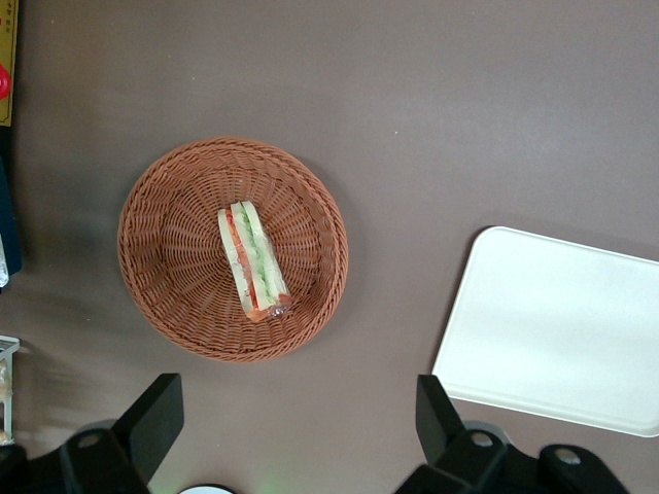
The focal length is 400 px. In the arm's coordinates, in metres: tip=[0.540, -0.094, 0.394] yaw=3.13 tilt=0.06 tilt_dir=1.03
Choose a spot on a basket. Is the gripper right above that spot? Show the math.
Basket: at (165, 257)
Where the gripper would land: (329, 234)
Offset right in the image ≈ -0.229 m
Offset up in the image ≈ -0.039 m
Image right, in the arm's axes = (cos(yaw), sin(yaw)) = (cos(3.13), sin(3.13)) = (-1.000, 0.012)
Image up, in the arm's axes = (-sin(yaw), cos(yaw)) = (-0.012, -1.000)
Move = offset right * image right + offset up * image up = -0.229 * (-1.000, 0.012) + (-0.039) * (-0.012, -1.000) = (0.229, 0.036) m
New position = tip + move = (0.540, -0.094) + (0.229, 0.036) = (0.769, -0.058) m
Distance to move = sqrt(0.229^2 + 0.036^2) = 0.232 m
Lined up (within 0.02 m)? 0.232 >= 0.02, so no
